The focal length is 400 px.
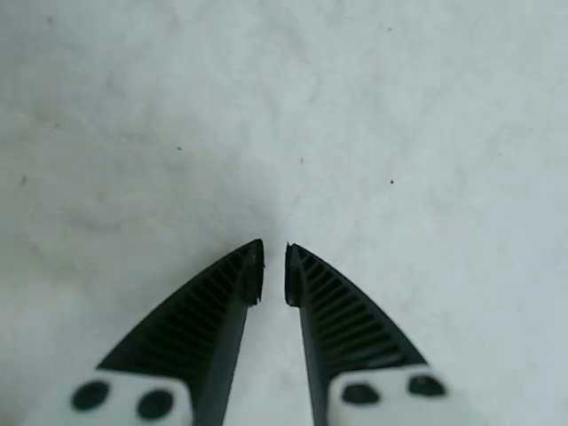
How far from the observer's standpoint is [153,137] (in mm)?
124

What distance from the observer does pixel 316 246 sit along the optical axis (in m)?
0.139

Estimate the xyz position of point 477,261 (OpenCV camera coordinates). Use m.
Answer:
(0.069, 0.018, 0.151)

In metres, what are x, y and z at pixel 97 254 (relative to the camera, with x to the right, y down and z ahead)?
(-0.062, 0.013, 0.126)

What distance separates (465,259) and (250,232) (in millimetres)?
81

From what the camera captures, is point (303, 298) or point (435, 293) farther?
point (435, 293)

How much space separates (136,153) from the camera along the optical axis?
0.124 m

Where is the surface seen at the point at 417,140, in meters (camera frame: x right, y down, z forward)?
(0.043, -0.025, 0.140)

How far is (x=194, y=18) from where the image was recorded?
0.121 metres

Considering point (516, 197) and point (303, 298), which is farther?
point (516, 197)

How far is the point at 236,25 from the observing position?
0.124 meters

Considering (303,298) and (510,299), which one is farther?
(510,299)

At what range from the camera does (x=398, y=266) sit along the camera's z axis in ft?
0.478

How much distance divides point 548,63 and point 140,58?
13.9 cm

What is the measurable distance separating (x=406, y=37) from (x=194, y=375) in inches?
4.71

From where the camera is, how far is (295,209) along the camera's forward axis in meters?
0.136

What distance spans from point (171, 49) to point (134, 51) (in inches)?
0.43

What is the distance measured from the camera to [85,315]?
0.128 metres

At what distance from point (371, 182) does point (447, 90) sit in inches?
1.61

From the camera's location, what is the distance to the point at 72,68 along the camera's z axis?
11.7cm

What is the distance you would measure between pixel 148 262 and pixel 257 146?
2.03 inches
